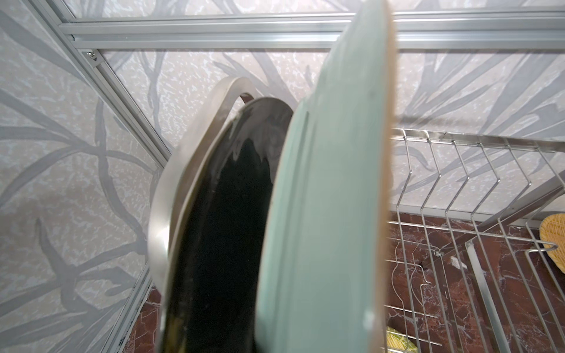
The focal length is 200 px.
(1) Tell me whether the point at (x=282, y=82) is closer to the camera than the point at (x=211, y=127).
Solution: No.
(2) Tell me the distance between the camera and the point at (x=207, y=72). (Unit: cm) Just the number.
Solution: 35.1
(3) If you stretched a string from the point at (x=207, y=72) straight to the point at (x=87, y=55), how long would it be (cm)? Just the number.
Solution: 19.7
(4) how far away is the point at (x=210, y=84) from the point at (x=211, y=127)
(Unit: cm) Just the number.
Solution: 30.2
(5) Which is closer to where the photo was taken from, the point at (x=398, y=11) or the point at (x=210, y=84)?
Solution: point at (x=398, y=11)
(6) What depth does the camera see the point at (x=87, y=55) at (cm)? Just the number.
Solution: 33.3
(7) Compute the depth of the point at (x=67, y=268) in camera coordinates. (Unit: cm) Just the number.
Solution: 36.4
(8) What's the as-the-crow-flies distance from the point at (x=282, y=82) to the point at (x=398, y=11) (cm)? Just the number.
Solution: 17.8
